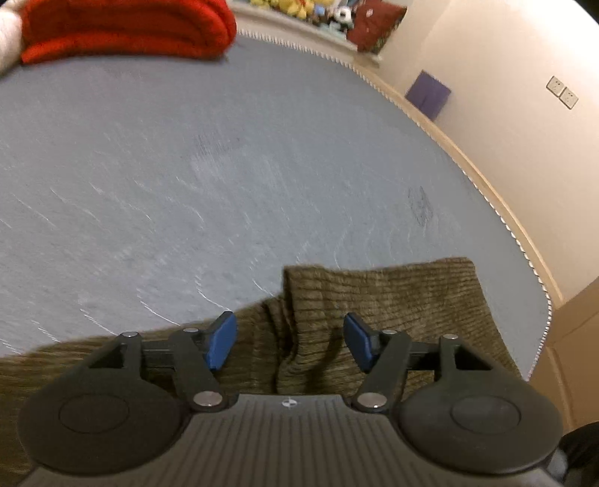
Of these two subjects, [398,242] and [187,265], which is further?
[398,242]

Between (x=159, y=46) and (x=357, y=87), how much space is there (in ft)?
2.519

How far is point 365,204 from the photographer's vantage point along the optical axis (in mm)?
403

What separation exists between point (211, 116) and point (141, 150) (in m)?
0.150

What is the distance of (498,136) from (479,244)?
914mm

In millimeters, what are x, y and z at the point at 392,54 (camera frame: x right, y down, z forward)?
(565, -1112, 1198)

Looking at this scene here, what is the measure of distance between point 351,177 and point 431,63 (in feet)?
4.548

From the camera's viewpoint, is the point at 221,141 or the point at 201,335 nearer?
the point at 201,335

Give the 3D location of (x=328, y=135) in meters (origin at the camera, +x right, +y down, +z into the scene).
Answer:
(0.071, -0.232, 0.509)

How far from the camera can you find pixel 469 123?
1099 millimetres

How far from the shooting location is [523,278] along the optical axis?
0.573 metres

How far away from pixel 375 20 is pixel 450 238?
130.9 cm

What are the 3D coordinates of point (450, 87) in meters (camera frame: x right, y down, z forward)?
(0.849, -0.892, 1.122)

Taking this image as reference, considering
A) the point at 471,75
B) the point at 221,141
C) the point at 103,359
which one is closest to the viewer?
the point at 103,359

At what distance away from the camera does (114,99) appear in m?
0.334

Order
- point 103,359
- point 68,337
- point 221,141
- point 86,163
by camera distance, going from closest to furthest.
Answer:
point 103,359 < point 68,337 < point 86,163 < point 221,141

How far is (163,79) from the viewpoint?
42.7 cm

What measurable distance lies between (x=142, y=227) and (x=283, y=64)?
0.820 meters

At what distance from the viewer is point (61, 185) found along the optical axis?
0.699 ft

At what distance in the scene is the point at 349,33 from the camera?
114.2cm

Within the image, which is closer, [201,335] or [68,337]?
[201,335]

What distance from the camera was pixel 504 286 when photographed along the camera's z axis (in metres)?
0.476

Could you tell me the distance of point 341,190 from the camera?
397 mm
